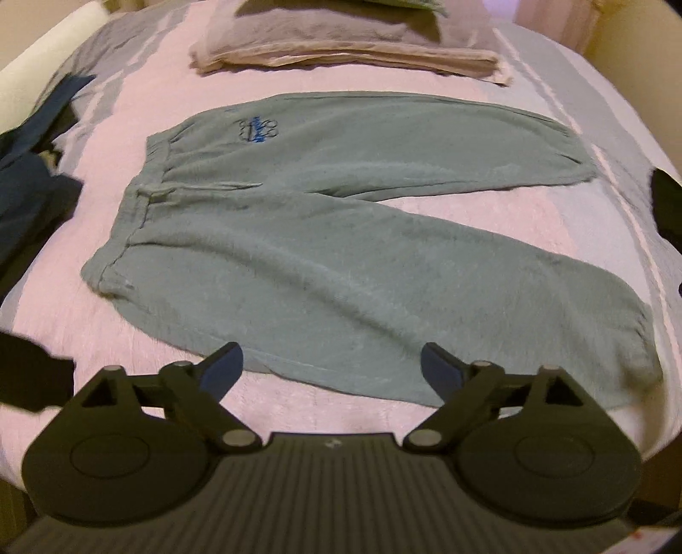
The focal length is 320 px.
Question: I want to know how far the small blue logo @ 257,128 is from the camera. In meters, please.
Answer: 0.471 m

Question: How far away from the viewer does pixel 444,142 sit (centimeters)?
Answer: 47.4 cm

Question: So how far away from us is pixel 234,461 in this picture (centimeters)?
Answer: 5.4 cm

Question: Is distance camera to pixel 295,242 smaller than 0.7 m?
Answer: Yes

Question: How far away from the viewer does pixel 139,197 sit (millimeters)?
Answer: 393 mm

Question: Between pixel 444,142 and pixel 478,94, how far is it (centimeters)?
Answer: 24.0 cm

